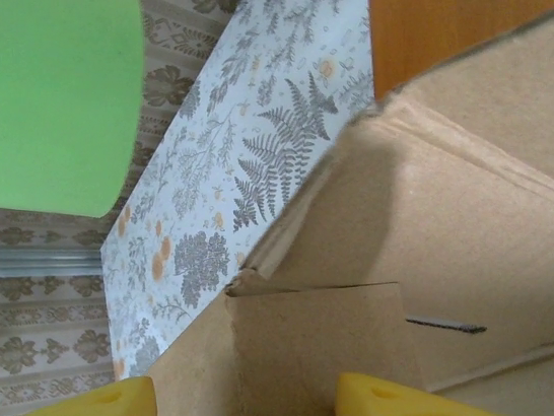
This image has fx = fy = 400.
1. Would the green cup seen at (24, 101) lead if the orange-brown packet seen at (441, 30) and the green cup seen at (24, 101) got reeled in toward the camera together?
yes
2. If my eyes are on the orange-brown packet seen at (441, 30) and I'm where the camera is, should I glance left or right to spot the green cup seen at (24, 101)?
left
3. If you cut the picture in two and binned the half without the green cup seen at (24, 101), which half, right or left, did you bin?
right
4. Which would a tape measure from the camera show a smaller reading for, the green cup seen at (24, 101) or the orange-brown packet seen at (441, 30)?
the green cup
